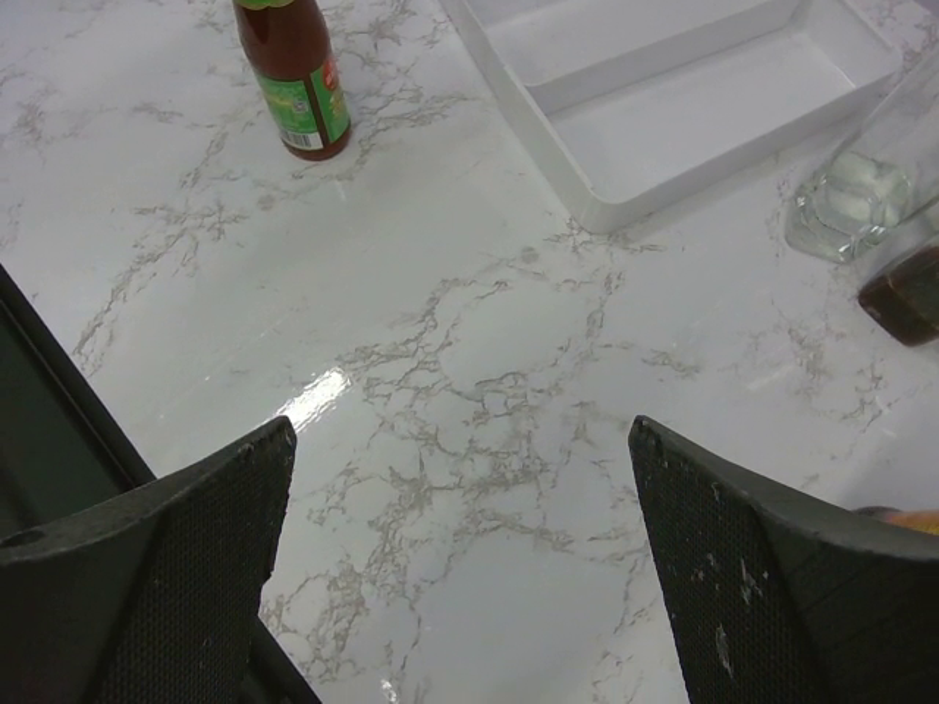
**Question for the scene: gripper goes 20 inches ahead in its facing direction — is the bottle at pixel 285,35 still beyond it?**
No

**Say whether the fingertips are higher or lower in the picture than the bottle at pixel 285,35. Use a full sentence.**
The fingertips are lower in the picture.

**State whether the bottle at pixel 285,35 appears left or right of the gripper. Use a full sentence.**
Relative to the end effector, the bottle at pixel 285,35 falls on the left.

